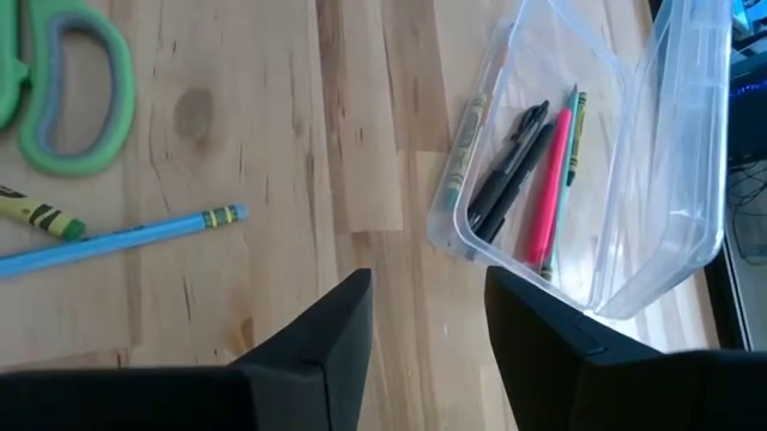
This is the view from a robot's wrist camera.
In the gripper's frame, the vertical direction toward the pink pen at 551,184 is down.
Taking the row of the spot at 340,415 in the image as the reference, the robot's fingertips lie above it.
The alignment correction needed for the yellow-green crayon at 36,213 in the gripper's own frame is 6 inches left and 0 inches up.
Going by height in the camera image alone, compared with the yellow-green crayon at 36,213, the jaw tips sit lower.
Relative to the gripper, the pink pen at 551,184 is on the right.
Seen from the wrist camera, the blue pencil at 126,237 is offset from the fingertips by 5 inches left.
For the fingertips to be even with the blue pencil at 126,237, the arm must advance 2 inches.
